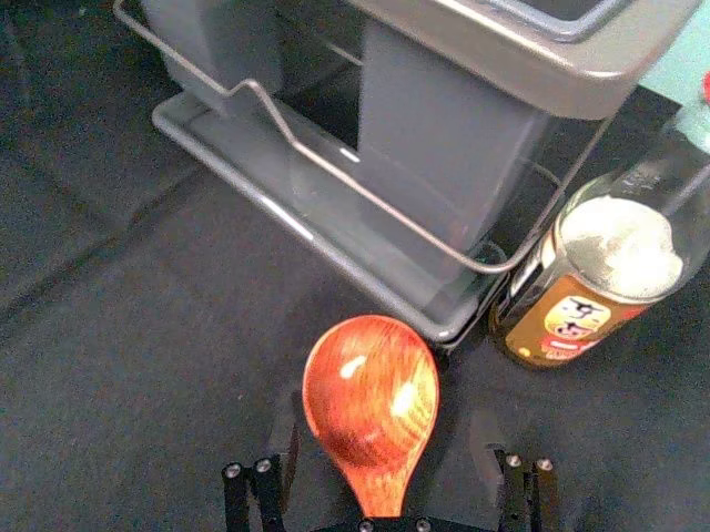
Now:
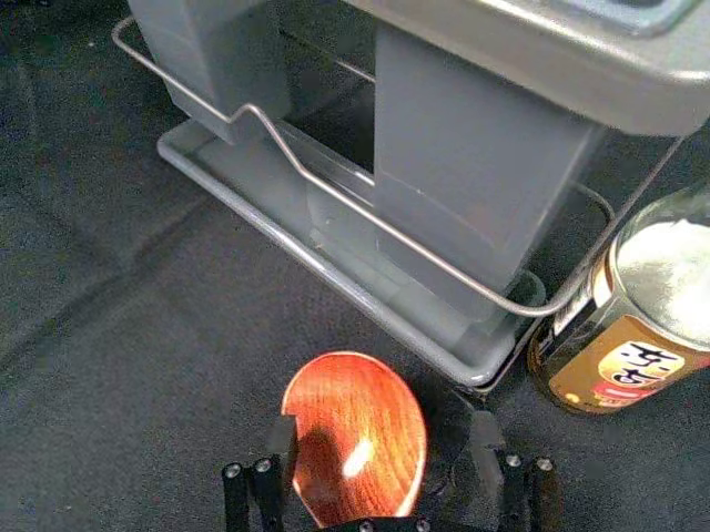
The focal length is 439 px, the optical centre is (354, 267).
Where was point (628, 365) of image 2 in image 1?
[568, 318]
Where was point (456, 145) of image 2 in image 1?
[429, 124]
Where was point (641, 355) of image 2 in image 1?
[577, 308]
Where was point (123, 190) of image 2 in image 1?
[118, 156]
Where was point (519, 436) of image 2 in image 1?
[478, 386]
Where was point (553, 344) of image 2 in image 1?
[509, 304]
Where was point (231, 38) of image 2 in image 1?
[229, 17]
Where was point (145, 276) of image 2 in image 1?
[141, 238]
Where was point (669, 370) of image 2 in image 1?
[599, 322]
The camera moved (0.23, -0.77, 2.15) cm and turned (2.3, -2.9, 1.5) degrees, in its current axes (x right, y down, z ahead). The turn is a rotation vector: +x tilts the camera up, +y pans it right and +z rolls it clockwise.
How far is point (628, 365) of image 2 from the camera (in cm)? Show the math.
Same point in image 1: (568, 318)
Lens distortion: small
With the camera's turn undone = (568, 318) rotated by (-2.3, 2.9, -1.5) degrees = (599, 331)
Parallax in y = 331 - 365 = -34 px
Pixels from centre = 331 - 267 = 64 px
Depth = (focal length * move down - pixels from centre * move ahead) / parallax = (439 * (-0.77) - 64 * 2.15) / (-34) = (-338.03 - 137.6) / (-34) = -475.63 / (-34) = 14.0 cm
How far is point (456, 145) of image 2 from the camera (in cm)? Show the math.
Same point in image 1: (429, 124)
Lens distortion: small
With the camera's turn undone = (429, 124) rotated by (-2.3, 2.9, -1.5) degrees = (447, 140)
Parallax in x = 447 - 456 = -9 px, too small to triangulate
Depth ~ 11.8 cm
